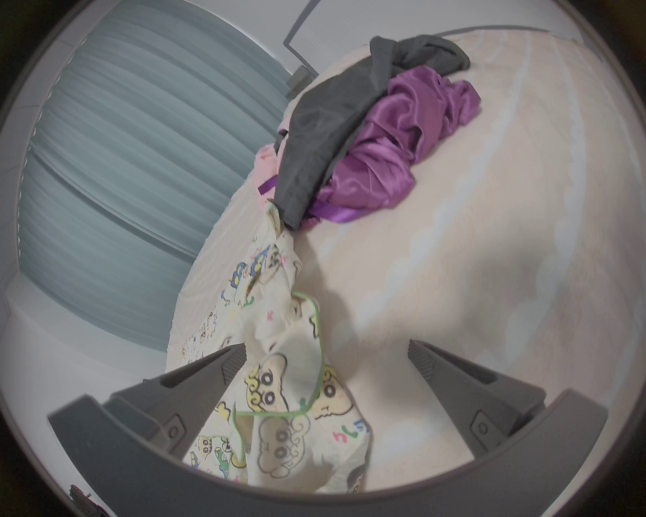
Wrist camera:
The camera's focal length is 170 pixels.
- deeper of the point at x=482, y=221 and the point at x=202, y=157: the point at x=202, y=157
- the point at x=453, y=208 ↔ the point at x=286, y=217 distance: 15 centimetres
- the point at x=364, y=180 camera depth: 13 centimetres
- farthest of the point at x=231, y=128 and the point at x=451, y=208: the point at x=231, y=128
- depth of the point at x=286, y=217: 18 centimetres
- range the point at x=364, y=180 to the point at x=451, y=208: 7 centimetres
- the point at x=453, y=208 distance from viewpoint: 10 centimetres
